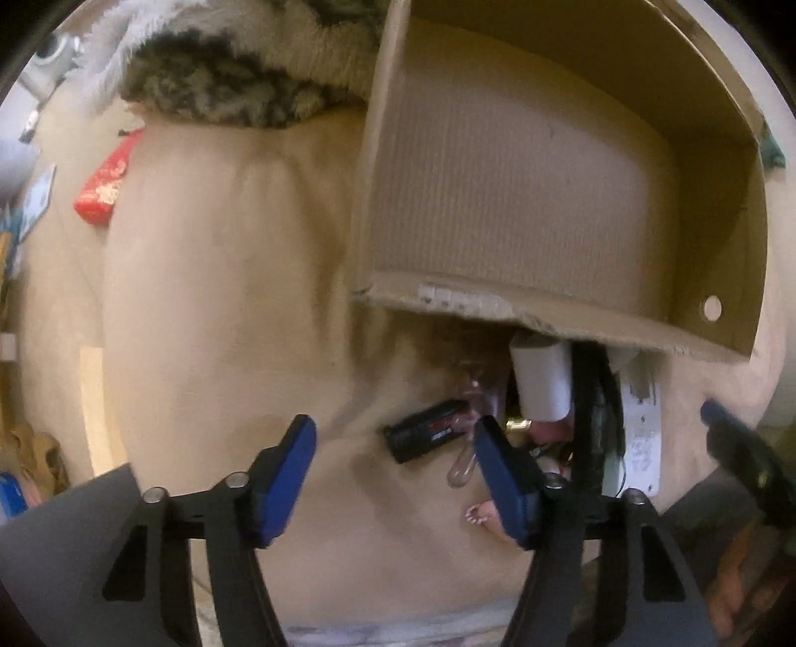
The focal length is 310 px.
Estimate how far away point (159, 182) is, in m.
0.136
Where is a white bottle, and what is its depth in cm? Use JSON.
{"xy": [540, 383], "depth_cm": 13.2}
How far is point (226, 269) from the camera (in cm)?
13.9
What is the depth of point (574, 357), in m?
0.136
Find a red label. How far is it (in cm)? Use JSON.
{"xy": [428, 432], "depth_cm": 14.2}
